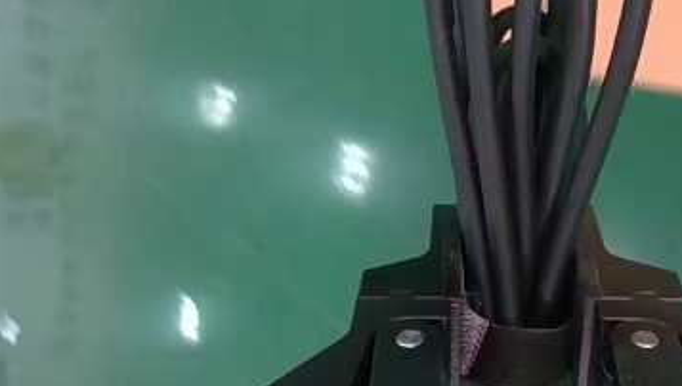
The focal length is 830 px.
Query: the depth at the surface at (618,291)? Tell me briefly.
Result: 0.131 metres or so.
Query: the depth at the surface at (633,235)? Tell me briefly.
Result: 0.462 metres or so.
Query: the depth at the surface at (667,234)? Tell me briefly.
Result: 0.443 metres or so.
Query: the depth at the surface at (495,178)? Tell me briefly.
Result: 0.138 metres or so.
Query: the depth at the surface at (398,224)? Tell me briefly.
Result: 0.644 metres or so.
Query: the depth at the surface at (564,260)? Tell me briefly.
Result: 0.141 metres or so.
Query: What is the distance between the camera and the surface at (281,358)? Tell me briefly.
Result: That's 0.791 metres.
Query: Kindly provide the distance between the surface at (495,178) and the surface at (633,235). Tell me briefly.
Result: Estimated: 0.355 metres.
